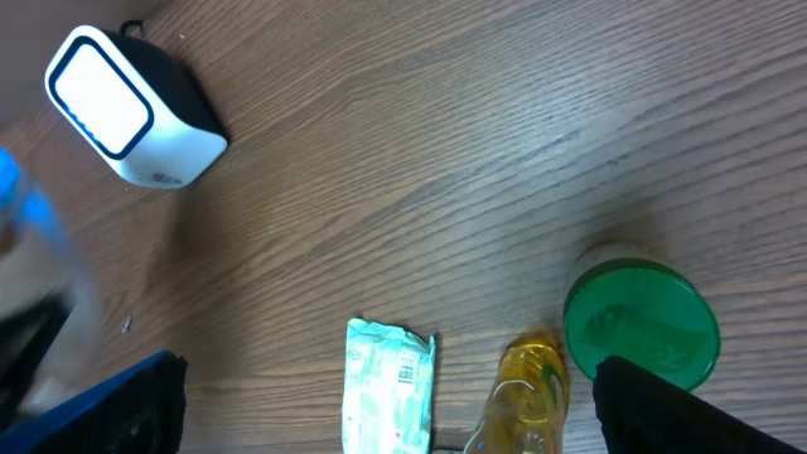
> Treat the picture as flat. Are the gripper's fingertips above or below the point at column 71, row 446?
Above.
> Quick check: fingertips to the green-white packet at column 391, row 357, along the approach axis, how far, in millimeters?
About 172 millimeters.
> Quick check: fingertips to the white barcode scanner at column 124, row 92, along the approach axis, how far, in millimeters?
About 268 millimeters.
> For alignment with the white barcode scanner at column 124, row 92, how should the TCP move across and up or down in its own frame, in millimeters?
Left 224 millimeters, then up 33 millimeters.
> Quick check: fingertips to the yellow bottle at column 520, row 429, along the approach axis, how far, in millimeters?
About 75 millimeters.
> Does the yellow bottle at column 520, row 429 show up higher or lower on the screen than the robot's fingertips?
Lower.
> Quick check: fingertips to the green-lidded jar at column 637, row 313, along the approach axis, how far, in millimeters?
About 86 millimeters.
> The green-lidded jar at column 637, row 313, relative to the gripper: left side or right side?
Right.
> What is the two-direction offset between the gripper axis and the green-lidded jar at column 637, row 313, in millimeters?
Right 111 millimeters, then down 46 millimeters.
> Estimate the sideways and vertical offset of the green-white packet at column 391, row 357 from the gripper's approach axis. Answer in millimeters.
Left 8 millimeters, then down 152 millimeters.
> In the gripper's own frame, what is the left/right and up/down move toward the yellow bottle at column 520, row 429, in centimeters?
Right 6.1 centimeters, then down 11.1 centimeters.
